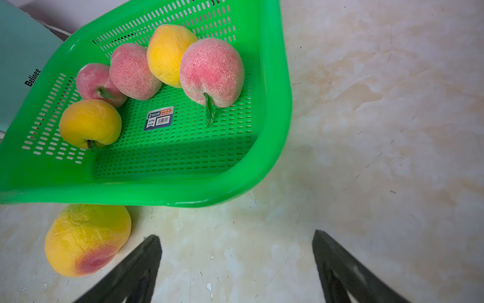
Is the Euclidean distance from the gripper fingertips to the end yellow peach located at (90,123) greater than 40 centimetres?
No.
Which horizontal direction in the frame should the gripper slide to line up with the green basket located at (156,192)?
left
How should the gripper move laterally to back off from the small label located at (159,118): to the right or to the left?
right
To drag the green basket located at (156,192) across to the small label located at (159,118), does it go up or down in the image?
up
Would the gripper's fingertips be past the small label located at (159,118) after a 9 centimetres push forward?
No.
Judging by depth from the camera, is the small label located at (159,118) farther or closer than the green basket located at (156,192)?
farther
